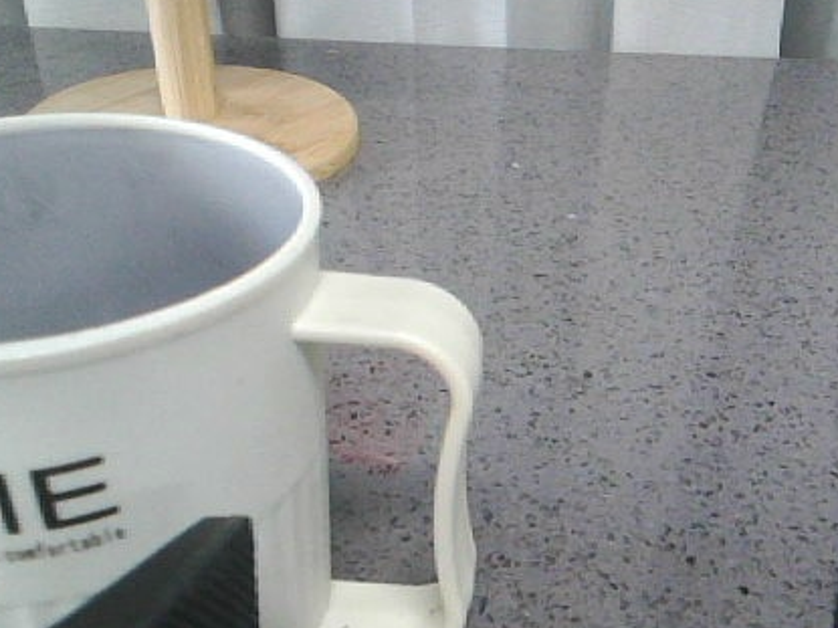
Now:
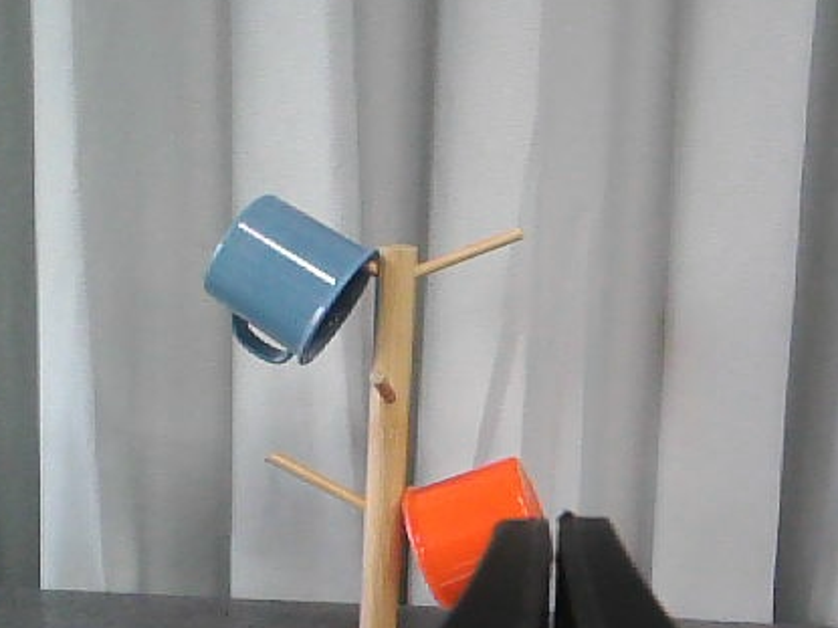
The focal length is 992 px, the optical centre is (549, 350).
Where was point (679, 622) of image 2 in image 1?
[651, 58]
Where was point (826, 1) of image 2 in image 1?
out of view
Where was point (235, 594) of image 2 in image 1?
[32, 22]
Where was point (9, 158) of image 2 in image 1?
out of view
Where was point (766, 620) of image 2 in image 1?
[770, 55]
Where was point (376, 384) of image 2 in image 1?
out of view
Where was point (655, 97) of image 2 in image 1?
out of view
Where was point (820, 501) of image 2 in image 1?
out of view
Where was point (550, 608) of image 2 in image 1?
on the gripper
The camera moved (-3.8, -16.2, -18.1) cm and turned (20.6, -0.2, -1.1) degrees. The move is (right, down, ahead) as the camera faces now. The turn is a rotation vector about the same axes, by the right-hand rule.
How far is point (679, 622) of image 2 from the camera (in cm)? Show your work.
In image 1: (651, 58)
Lens distortion: small
Without the rotation = (651, 58) rotated by (-20.6, 0.2, 1.1) degrees = (653, 425)
Disparity in y = 425 - 622 = -197 px
Pixels from centre = 425 - 350 = 75 px
Depth = (focal length * move down - pixels from centre * move ahead) / disparity = (992 * (-16.2) - 75 * (-18.1)) / (-197) = (-16070.4 - (-1357.5)) / (-197) = -14712.9 / (-197) = 74.7 cm
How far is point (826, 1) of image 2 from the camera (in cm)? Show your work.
In image 1: out of view, so can't triangulate
Depth by eye: about 67.0 cm
